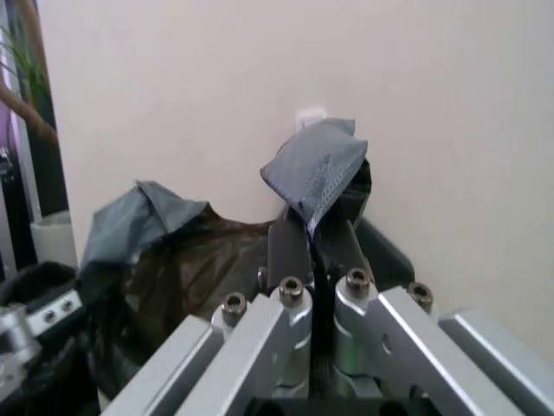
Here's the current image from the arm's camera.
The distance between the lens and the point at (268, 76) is 47.6 cm.
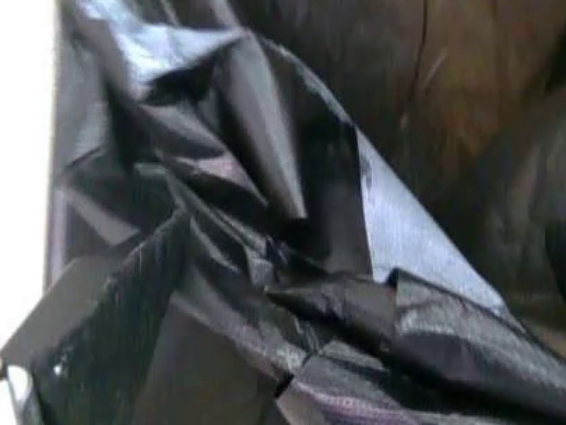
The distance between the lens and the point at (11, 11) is 19.1 cm.
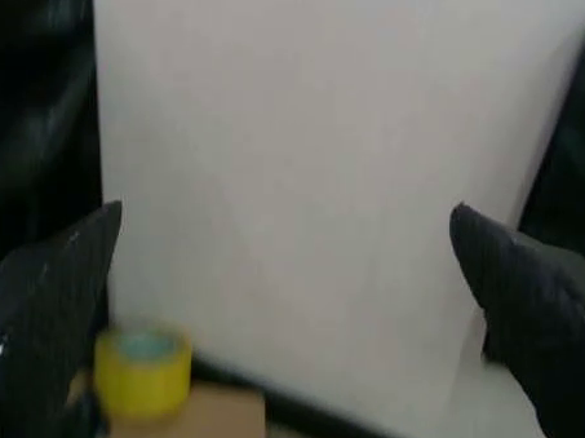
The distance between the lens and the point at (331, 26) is 38.3 cm.
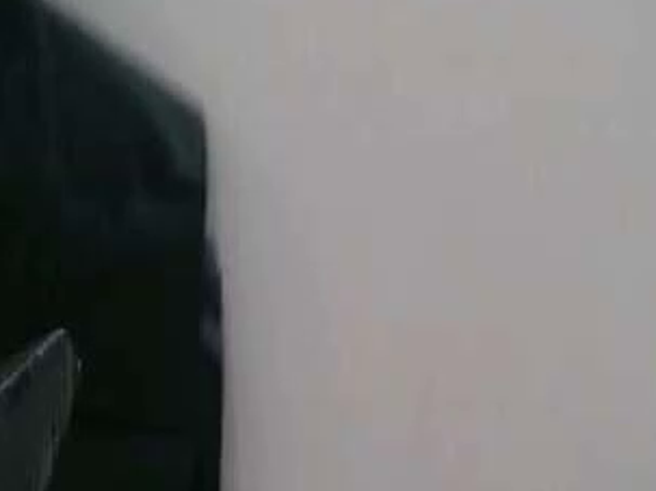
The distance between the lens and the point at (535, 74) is 38.1 cm.
